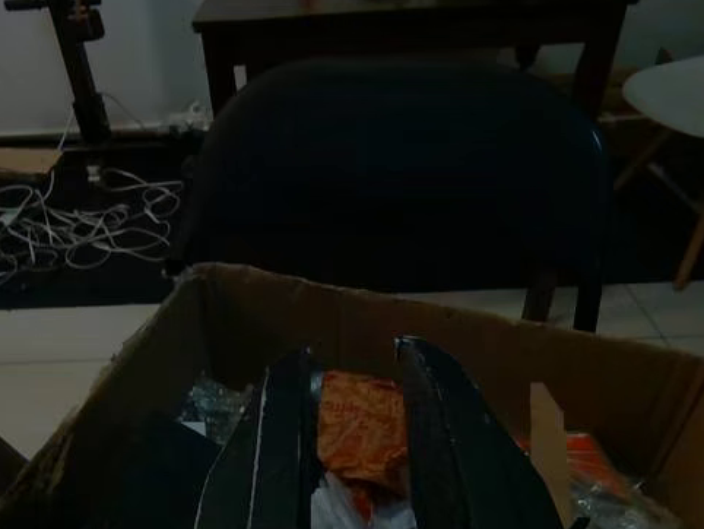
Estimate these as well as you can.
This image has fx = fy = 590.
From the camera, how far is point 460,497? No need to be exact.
~3 inches
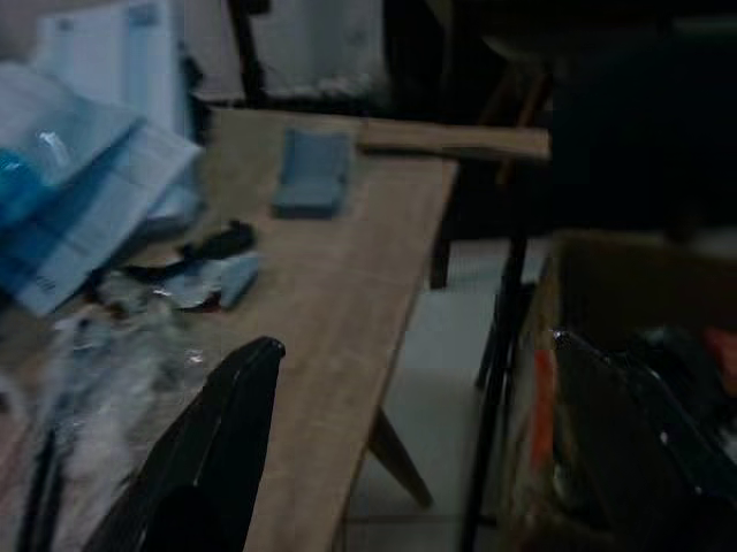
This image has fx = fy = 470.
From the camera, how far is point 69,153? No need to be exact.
~11 inches
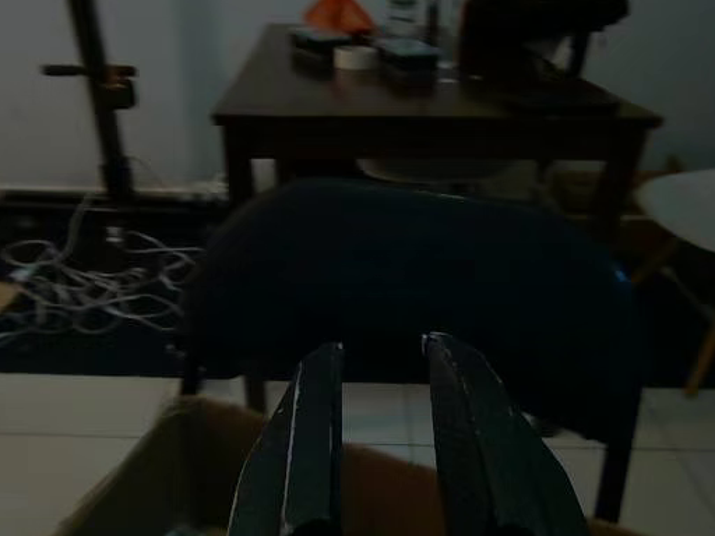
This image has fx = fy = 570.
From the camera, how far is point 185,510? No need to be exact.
~21 inches
